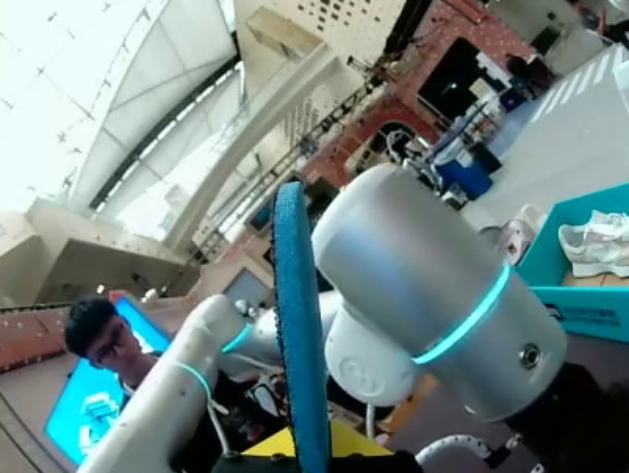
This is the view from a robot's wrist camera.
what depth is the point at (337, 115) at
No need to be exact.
761 centimeters.
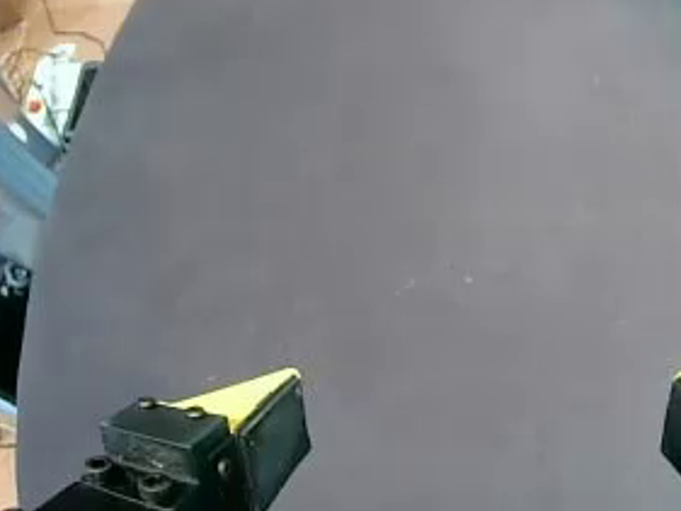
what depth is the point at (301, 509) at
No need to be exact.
35 centimeters.
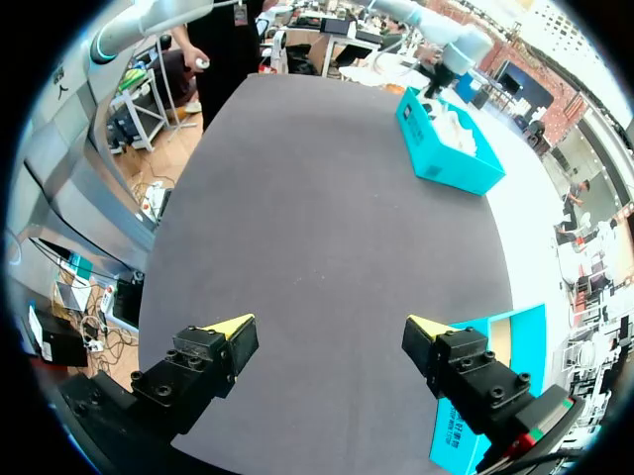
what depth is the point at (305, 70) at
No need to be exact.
163 centimeters.
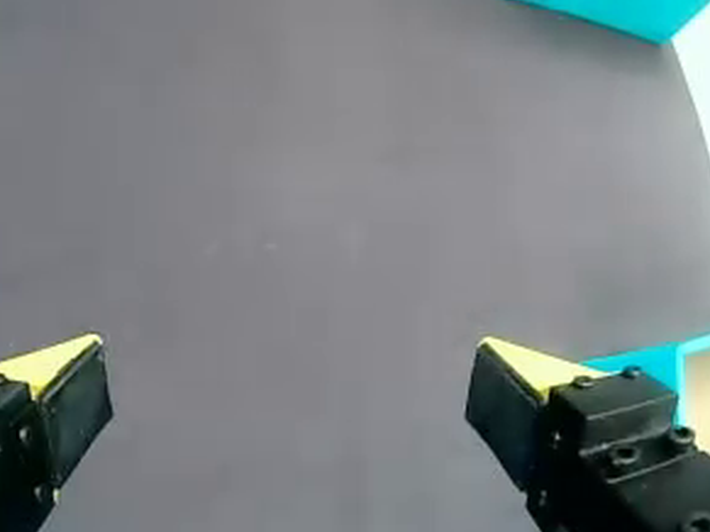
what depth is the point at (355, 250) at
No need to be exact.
41 centimeters.
